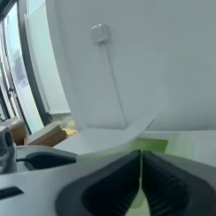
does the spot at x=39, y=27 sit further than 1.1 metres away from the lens yes
